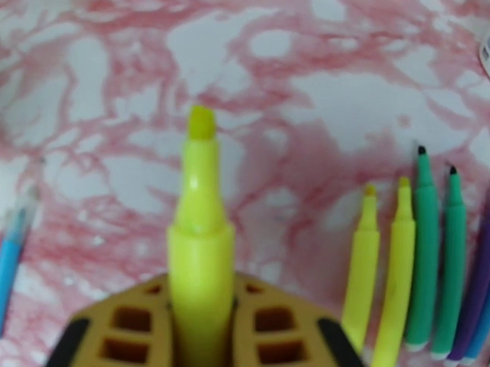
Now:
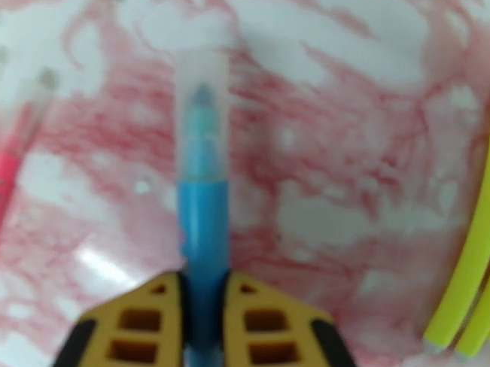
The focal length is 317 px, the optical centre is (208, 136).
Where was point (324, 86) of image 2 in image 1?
[162, 213]
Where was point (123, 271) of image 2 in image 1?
hidden
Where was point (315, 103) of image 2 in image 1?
[156, 225]
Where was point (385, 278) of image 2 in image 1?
hidden
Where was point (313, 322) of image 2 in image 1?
on the gripper
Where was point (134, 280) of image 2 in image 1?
hidden
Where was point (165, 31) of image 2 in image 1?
[71, 186]
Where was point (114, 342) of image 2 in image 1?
on the gripper
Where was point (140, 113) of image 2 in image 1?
[63, 238]
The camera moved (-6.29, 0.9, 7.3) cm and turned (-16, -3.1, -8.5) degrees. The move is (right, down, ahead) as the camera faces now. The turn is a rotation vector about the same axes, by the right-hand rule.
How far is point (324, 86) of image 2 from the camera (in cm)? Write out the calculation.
Same point in image 1: (162, 213)
Lens distortion: too large to triangulate
Depth by eye ≈ 11.1 cm
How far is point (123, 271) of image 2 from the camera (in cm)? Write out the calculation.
Same point in image 1: hidden, so can't triangulate
Depth by eye ≈ 11.9 cm
